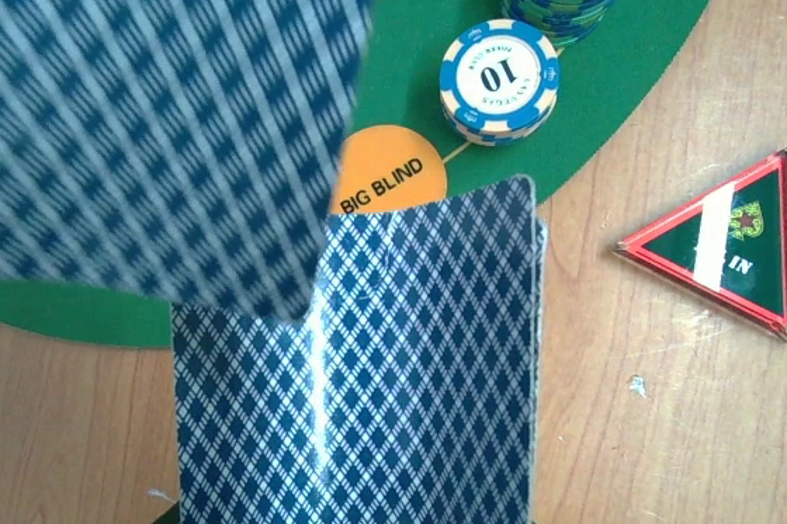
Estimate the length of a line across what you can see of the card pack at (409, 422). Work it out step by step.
Actual size ~ 4.8 cm
Edge pixels: (177, 422), (534, 422)
Size in the image = 534 - 177 = 357 px
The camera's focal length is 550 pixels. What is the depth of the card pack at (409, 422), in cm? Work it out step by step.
Distance from the camera = focal length * actual size / size in the image = 550 * 4.8 / 357 = 7.4 cm
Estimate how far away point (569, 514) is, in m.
0.200
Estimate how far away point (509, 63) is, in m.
0.186
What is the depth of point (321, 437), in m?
0.080
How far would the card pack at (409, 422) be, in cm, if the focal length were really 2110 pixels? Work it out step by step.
Distance from the camera = focal length * actual size / size in the image = 2110 * 4.8 / 357 = 28.4 cm
